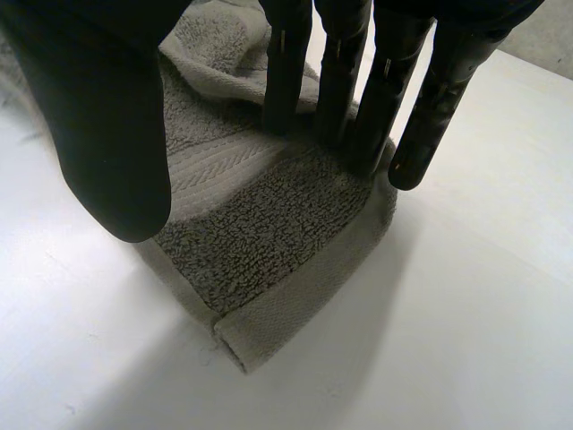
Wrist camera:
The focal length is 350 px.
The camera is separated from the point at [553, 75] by 22.1 in.
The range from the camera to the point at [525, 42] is 22.6 in.
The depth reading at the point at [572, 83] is 21.9 in.
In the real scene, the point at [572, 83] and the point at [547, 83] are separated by 2.1 in, point to point.
